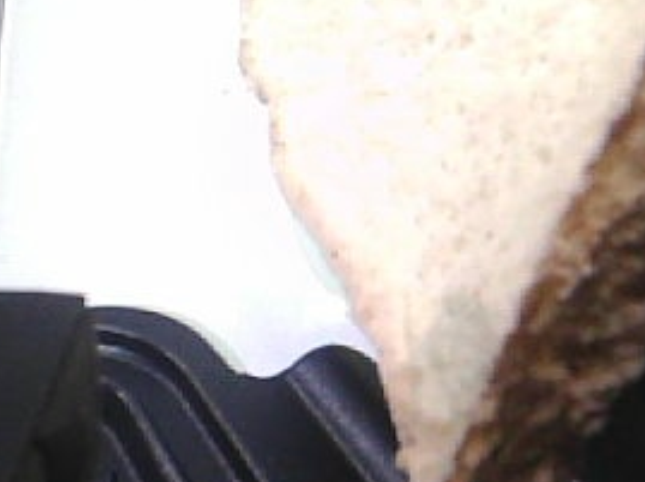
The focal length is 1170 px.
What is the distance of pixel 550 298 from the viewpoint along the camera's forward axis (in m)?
0.095

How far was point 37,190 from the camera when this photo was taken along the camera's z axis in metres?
0.534

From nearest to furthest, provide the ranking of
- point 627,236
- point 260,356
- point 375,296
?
point 627,236 → point 375,296 → point 260,356

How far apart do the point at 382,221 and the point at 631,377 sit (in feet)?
0.092

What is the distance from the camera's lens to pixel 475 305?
0.331 feet

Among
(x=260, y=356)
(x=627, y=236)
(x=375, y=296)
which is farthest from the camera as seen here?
(x=260, y=356)

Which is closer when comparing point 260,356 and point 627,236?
point 627,236

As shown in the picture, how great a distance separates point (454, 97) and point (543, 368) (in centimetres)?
2.5

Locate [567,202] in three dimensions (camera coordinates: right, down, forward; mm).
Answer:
(19, -3, 92)

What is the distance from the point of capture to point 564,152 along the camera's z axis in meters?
0.092

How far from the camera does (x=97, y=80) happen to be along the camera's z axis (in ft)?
1.532

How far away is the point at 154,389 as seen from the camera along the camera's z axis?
0.689 ft

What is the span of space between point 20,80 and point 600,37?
48.9 centimetres

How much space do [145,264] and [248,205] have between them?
0.085 m

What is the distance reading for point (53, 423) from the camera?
0.102 meters

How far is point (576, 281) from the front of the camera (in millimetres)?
94

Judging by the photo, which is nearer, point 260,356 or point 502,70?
point 502,70

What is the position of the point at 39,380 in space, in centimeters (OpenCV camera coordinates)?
(-2.4, 1.2, 10.2)

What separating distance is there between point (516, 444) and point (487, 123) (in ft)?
0.091

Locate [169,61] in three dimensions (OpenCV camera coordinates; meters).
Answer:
(-0.054, -0.063, 0.409)

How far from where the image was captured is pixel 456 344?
0.339 feet

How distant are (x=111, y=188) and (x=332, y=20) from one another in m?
0.347
